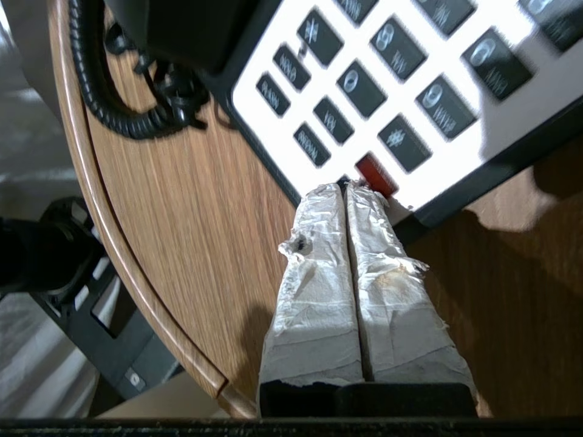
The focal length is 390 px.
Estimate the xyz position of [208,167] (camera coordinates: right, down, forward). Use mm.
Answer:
(-45, -27, 211)

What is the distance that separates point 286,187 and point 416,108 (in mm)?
58

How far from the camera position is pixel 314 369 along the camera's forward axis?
71mm

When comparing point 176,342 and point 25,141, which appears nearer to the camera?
point 176,342

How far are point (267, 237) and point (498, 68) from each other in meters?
0.136

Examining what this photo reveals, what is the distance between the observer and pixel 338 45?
0.112 meters

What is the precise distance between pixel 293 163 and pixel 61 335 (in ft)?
2.768

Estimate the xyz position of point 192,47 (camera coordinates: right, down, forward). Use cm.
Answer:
(-3.4, -5.9, 13.5)

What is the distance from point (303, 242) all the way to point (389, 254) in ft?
0.071

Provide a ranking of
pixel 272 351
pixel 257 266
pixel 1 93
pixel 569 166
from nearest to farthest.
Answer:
pixel 272 351, pixel 569 166, pixel 257 266, pixel 1 93

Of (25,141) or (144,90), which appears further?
(25,141)

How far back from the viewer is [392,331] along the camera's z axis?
77mm

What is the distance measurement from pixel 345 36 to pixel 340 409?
3.73 inches

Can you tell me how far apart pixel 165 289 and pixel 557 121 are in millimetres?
237

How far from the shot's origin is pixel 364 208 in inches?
4.33

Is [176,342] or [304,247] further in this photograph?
[176,342]

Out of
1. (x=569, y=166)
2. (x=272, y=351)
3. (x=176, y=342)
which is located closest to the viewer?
(x=272, y=351)

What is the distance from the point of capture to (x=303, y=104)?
5.01 inches

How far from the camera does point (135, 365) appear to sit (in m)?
0.464

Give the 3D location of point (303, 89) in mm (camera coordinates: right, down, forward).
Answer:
(4, -41, 125)

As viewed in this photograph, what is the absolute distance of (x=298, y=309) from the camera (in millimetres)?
82

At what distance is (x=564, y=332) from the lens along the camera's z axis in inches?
5.23

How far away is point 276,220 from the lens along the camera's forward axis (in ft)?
0.634
